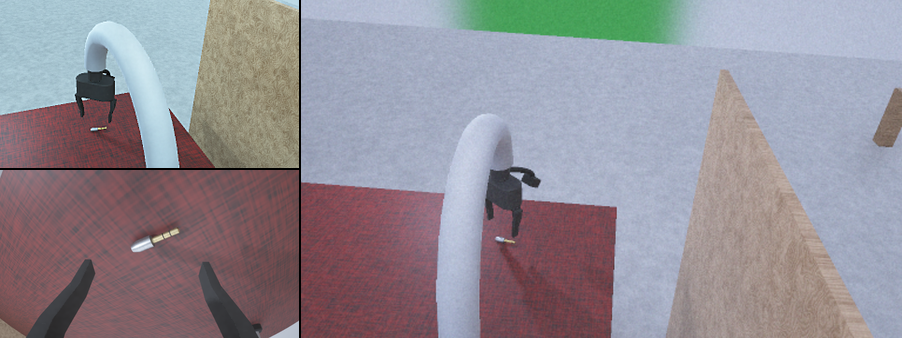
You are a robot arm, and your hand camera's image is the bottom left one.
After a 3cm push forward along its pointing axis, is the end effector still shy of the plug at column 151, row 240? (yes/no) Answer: Yes.
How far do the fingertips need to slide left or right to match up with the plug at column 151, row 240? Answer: 0.4cm to the right.
